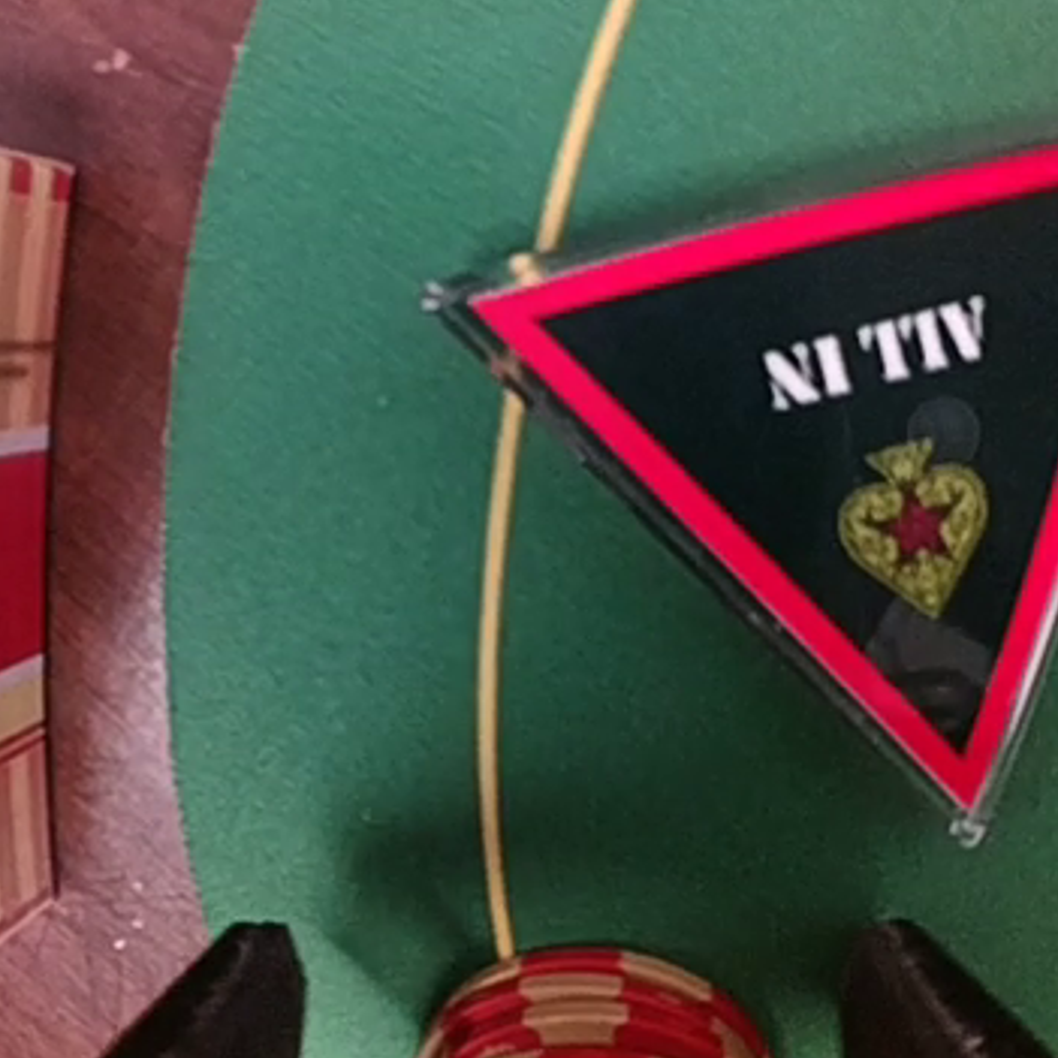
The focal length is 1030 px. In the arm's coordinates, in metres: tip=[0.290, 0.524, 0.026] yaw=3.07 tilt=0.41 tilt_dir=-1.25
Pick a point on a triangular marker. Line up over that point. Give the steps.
Triangular marker: pixel (851, 393)
Where the gripper would land: (571, 986)
Error right in the image ≈ 0.025 m
Error up in the image ≈ 0.058 m
Image right, in the arm's axes = (cos(yaw), sin(yaw)) = (cos(3.07), sin(3.07)) = (-0.997, 0.072)
Image up, in the arm's axes = (-sin(yaw), cos(yaw)) = (-0.072, -0.997)
Move = error right × image right + error up × image up = 0.025 × (-0.997, 0.072) + 0.058 × (-0.072, -0.997) = (-0.029, -0.056) m
Target = tip + move = (0.290, 0.524) + (-0.029, -0.056) = (0.261, 0.468) m
Length of the move = √((-0.029)² + (-0.056)²) = 0.063 m
Lined up to begin with (within 0.02 m)? 0.063 ≥ 0.02, so no
